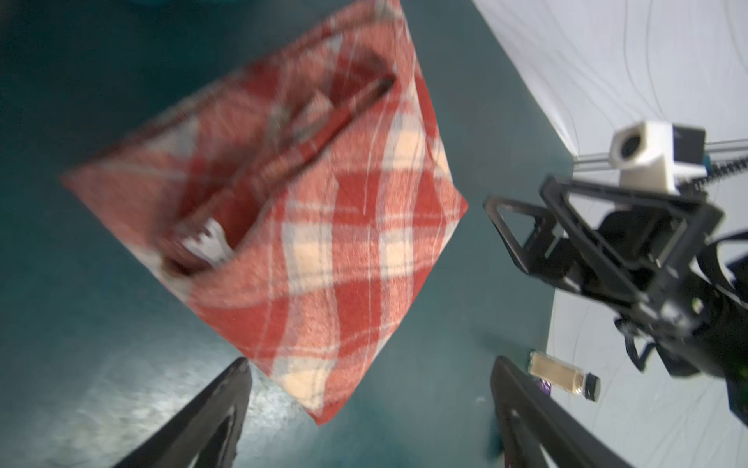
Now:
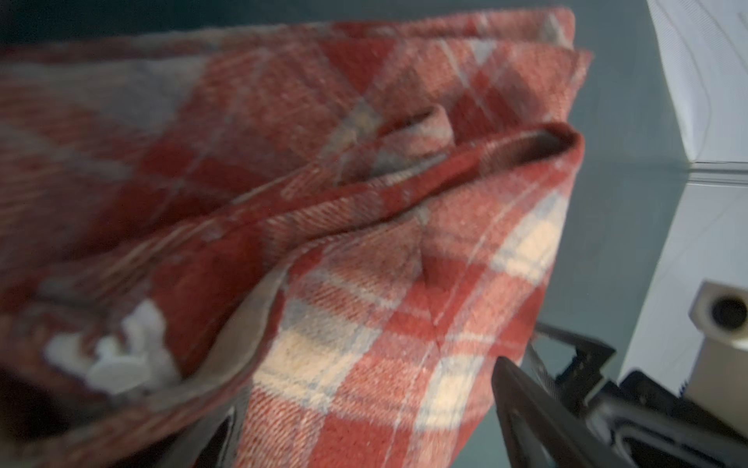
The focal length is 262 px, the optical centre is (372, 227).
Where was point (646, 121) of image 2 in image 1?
[520, 121]
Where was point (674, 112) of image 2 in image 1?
[545, 117]
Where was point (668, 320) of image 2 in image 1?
hidden
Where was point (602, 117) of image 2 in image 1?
[482, 117]
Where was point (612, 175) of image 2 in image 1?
[499, 157]
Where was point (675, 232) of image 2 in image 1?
hidden
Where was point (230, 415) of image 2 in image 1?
on the gripper
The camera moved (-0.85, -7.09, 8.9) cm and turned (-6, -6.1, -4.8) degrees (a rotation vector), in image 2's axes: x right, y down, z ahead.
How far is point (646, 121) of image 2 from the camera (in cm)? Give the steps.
Match in image 1: (520, 121)
Lens distortion: small
With the camera's turn undone = (520, 121) rotated by (6, 6.1, 4.8) degrees = (579, 94)
Shift in x = 579 - 646 = -67 px
Pixels from centre = 579 - 372 = 207 px
Depth = (focal length · move right - pixels from centre · move ahead) / shift = (262 · (-0.85) - 207 · 8.9) / (-67) = (-222.7 - 1842.3) / (-67) = -2065 / (-67) = 30.8 cm
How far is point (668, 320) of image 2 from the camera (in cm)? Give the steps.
Match in image 1: hidden, so can't triangulate
Depth ≈ 46.2 cm
